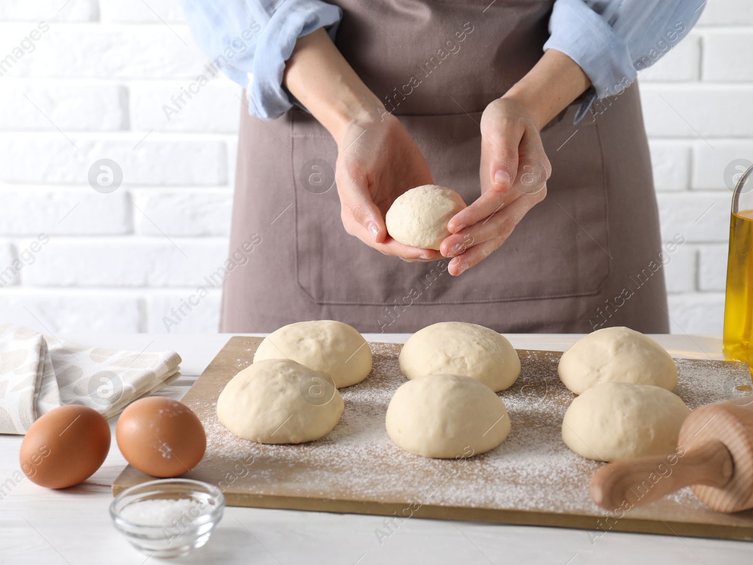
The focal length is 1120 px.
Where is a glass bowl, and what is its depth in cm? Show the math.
Position in the image: (168, 515)
Endpoints: (112, 521), (223, 510)
Span in the image = sqrt((223 - 112)**2 + (521 - 510)**2) = 112 px
True span ~ 6.3 cm
Distance from the camera = focal length * true span / span in the image = 1120 * 6.3 / 112 = 63.0 cm
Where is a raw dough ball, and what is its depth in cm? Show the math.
Position in the image: (622, 421)
Endpoints: (562, 428), (687, 414)
Span in the image = sqrt((687 - 562)**2 + (428 - 414)**2) = 126 px
True span ~ 8.1 cm
Distance from the camera = focal length * true span / span in the image = 1120 * 8.1 / 126 = 72.0 cm
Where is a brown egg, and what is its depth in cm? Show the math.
Position in the image: (65, 446)
Endpoints: (24, 474), (105, 419)
Span in the image = sqrt((105 - 24)**2 + (474 - 419)**2) = 98 px
True span ~ 6.0 cm
Distance from the camera = focal length * true span / span in the image = 1120 * 6.0 / 98 = 68.6 cm
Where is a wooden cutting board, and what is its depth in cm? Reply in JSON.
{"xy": [453, 484], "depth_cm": 69.3}
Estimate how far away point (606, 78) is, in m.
0.937
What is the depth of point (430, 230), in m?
0.828
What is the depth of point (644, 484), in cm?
61.6
